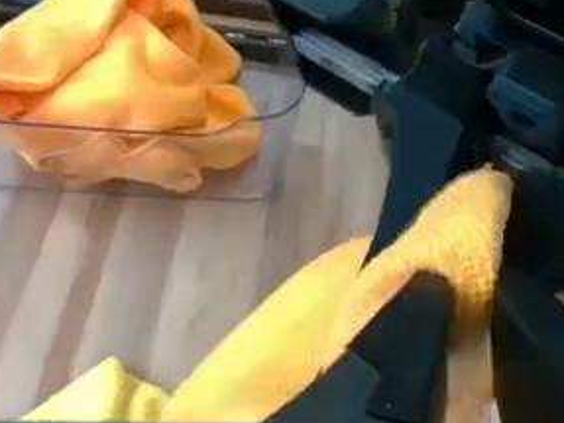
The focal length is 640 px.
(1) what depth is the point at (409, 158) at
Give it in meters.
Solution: ~0.166 m
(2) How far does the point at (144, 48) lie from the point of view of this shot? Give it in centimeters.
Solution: ~45.2 cm
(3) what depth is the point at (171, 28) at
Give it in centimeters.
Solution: ~50.2 cm
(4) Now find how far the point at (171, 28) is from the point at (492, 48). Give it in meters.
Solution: ~0.379 m
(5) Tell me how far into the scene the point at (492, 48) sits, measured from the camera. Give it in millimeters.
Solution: ~161 mm
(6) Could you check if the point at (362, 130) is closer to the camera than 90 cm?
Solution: Yes
